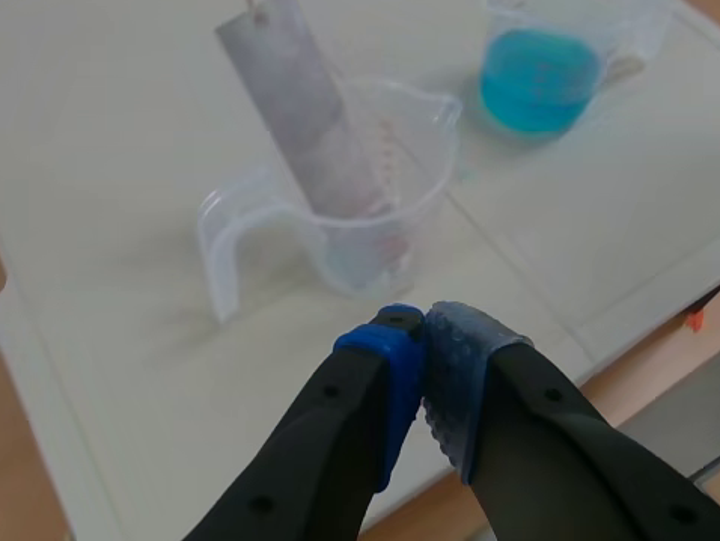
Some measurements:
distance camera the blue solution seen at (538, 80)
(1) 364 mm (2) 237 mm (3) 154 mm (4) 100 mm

(1)

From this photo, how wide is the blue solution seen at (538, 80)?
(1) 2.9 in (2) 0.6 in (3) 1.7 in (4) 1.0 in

(1)

